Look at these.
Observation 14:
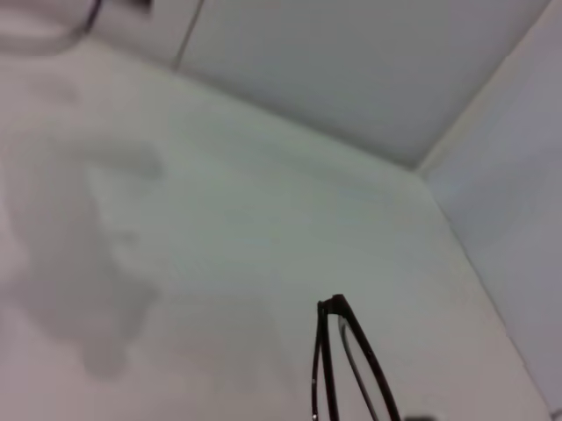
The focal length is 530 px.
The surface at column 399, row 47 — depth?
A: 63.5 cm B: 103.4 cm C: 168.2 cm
A

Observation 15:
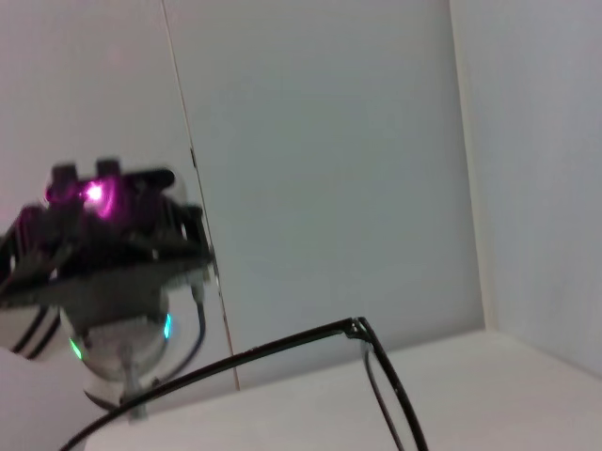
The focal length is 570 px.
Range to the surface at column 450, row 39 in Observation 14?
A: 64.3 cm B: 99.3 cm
A

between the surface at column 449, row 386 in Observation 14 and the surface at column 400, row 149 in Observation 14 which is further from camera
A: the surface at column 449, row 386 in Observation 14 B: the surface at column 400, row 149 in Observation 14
B

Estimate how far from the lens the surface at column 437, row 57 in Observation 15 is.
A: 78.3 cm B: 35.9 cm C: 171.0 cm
A

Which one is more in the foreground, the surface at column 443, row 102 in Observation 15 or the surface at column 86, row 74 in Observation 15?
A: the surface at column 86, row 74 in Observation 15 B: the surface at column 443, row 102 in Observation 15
A

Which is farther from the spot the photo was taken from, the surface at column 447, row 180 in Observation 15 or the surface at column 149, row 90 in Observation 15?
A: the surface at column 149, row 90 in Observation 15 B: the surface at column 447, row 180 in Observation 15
B

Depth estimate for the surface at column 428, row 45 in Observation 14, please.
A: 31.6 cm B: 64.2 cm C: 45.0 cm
B

